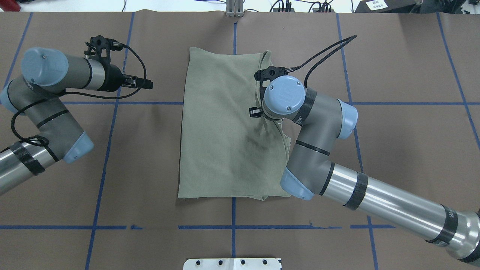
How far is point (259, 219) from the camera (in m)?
0.767
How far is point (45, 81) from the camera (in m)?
0.528
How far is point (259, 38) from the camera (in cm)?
100.0
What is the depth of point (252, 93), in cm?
90.7
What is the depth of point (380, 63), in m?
0.970
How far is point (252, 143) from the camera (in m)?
0.844
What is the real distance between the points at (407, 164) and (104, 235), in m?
0.936
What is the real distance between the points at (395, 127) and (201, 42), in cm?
74.8
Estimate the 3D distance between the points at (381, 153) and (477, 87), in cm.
45.6
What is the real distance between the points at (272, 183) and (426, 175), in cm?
48.5
